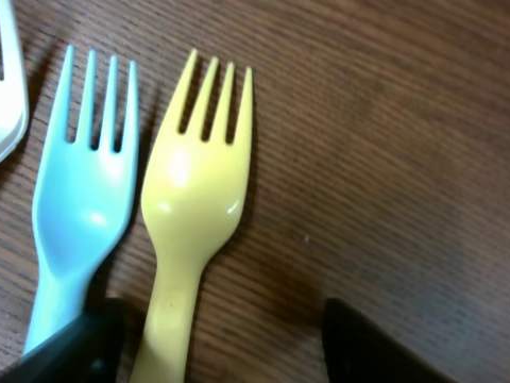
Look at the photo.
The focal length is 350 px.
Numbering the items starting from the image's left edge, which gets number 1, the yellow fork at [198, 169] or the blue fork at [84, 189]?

the blue fork

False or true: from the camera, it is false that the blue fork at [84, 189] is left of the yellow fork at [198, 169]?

false

